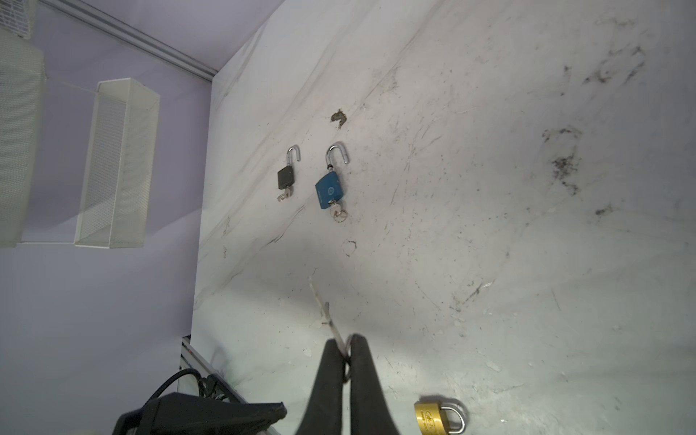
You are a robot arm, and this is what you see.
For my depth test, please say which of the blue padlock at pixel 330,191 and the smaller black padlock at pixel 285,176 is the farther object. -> smaller black padlock
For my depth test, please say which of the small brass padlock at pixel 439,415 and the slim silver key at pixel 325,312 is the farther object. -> slim silver key
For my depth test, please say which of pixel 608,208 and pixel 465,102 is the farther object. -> pixel 465,102
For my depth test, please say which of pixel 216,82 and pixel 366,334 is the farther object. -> pixel 216,82
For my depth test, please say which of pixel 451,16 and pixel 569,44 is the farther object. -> pixel 451,16
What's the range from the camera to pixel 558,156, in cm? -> 18.2
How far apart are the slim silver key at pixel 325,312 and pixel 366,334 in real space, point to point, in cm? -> 6.6
